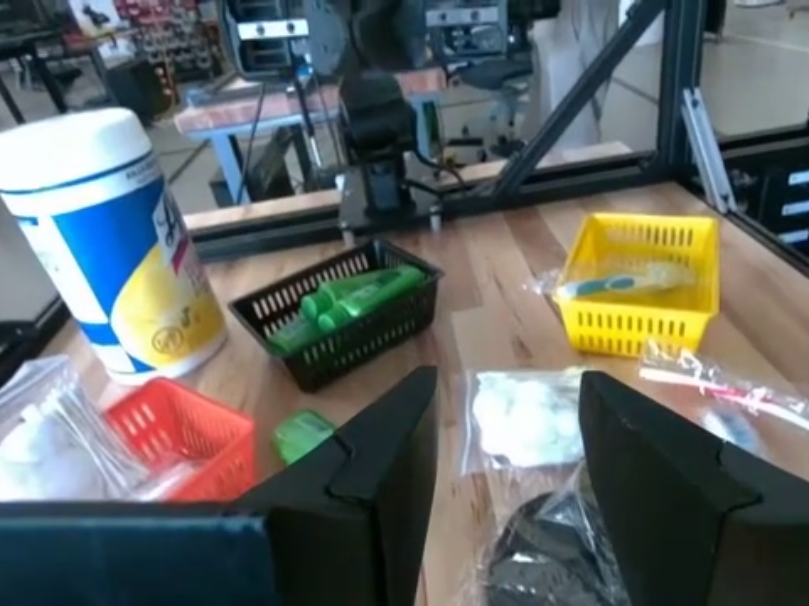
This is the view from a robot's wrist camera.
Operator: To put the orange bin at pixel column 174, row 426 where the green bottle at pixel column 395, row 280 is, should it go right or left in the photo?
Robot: Right
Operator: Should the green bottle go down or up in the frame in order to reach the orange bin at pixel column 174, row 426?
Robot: Down
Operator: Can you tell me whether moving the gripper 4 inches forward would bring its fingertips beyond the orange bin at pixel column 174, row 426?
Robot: No
